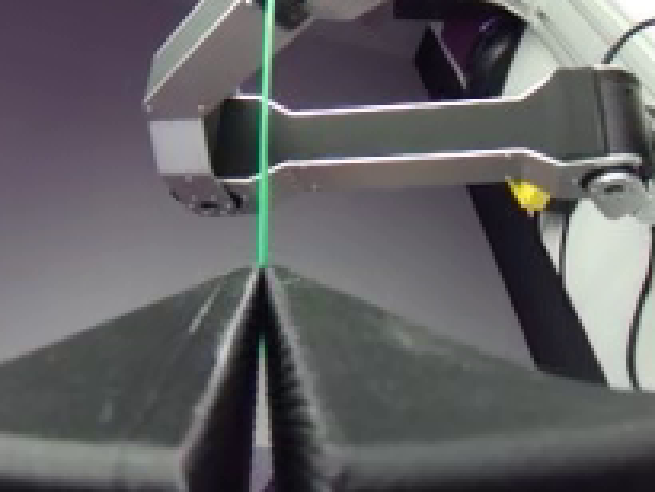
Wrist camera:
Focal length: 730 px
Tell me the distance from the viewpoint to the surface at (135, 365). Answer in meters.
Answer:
0.064 meters.
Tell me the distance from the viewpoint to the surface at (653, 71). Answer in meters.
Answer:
0.542 meters.
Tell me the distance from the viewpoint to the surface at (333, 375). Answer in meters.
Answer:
0.065 meters.
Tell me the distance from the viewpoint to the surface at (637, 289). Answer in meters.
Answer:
0.579 meters.
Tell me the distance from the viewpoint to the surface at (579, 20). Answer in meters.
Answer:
0.656 meters.
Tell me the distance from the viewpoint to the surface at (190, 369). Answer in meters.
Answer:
0.066 meters.
